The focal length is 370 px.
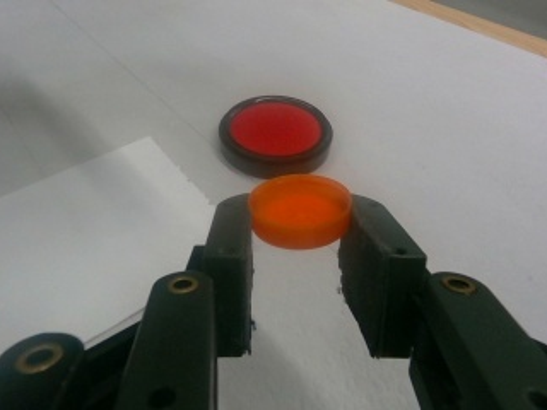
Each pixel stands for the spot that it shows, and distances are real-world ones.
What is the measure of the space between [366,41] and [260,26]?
0.100 meters

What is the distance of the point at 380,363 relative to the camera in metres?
0.145

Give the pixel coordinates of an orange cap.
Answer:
[299,209]

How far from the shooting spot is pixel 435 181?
21.6 centimetres

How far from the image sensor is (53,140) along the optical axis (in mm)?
229

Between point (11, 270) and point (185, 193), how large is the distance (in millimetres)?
88

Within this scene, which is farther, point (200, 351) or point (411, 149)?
point (411, 149)

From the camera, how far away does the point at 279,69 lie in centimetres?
29.9

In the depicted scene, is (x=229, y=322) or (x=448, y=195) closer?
(x=229, y=322)

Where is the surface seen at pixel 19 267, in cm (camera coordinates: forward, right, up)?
(16.7, -11.7, -2.9)

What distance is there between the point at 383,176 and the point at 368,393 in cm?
12.1

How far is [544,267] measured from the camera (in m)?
0.179

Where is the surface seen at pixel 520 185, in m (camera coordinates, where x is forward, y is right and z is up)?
(0.217, 0.143, 0.011)

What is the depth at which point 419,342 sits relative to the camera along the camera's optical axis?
0.219 ft

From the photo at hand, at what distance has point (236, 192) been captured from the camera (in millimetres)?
205

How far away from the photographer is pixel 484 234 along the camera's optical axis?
19.1cm

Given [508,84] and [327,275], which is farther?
[508,84]

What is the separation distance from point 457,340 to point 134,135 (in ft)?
0.736
